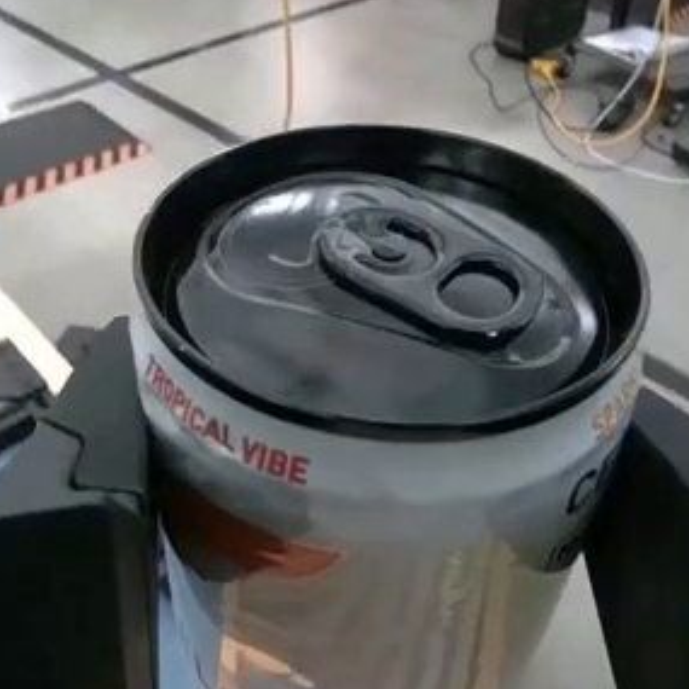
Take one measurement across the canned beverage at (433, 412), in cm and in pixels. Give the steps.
Real size ≈ 5.4 cm
Endpoints: (146, 412), (629, 412)
Apparent size = 629 − 146 = 483 px
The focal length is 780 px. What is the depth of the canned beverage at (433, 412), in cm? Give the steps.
Depth = focal length × real size / apparent size = 780 × 5.4 / 483 = 8.7 cm
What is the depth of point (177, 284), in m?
0.095
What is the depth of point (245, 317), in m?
0.090
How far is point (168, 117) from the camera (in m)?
2.660
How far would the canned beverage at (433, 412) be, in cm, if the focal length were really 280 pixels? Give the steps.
Depth = focal length × real size / apparent size = 280 × 5.4 / 483 = 3.1 cm
